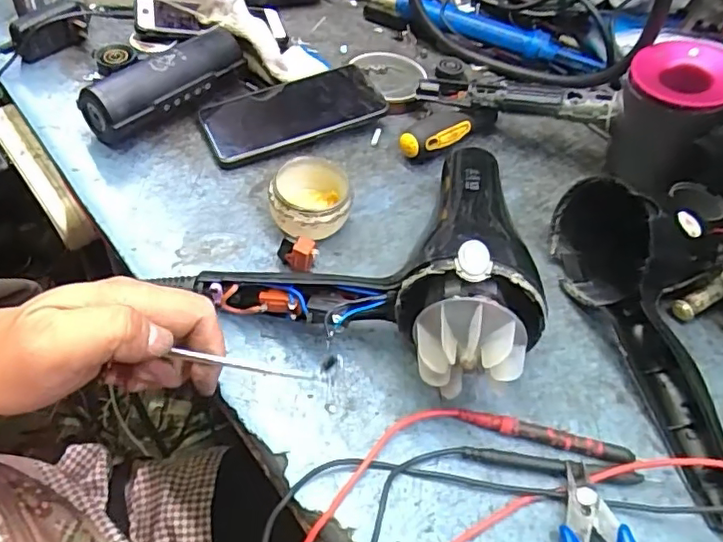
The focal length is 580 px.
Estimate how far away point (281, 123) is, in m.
0.523
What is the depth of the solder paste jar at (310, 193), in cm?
44.2
